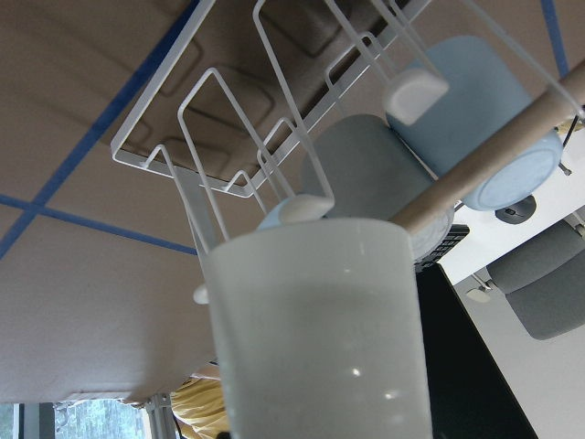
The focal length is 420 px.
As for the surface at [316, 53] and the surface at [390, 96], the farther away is the surface at [316, 53].
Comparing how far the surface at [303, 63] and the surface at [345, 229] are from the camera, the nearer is the surface at [345, 229].
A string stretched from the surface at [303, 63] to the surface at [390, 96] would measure 185 millimeters.
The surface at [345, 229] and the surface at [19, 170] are 290 millimeters apart.
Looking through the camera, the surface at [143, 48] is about 269 millimeters away.
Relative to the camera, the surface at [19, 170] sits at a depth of 307 millimeters.
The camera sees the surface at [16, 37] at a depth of 239 millimeters.
